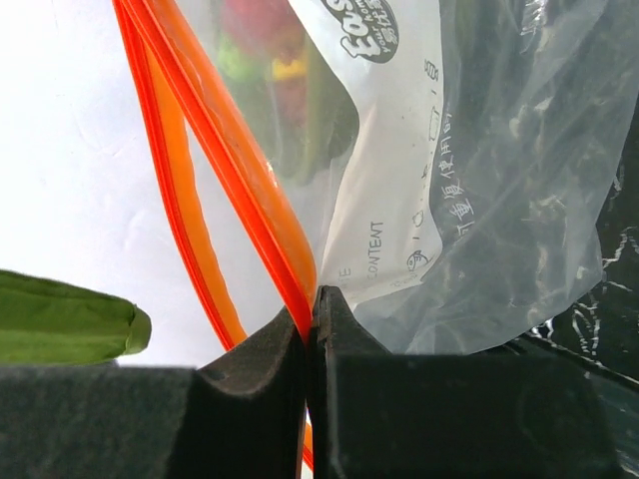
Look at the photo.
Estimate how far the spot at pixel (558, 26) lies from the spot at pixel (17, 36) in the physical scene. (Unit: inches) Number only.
22.9
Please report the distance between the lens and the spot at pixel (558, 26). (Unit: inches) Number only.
11.3
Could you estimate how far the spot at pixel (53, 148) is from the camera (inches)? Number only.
22.2
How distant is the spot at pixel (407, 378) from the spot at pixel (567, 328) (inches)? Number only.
14.9
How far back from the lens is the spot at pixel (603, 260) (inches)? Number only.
12.0
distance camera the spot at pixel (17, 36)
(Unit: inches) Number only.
20.7
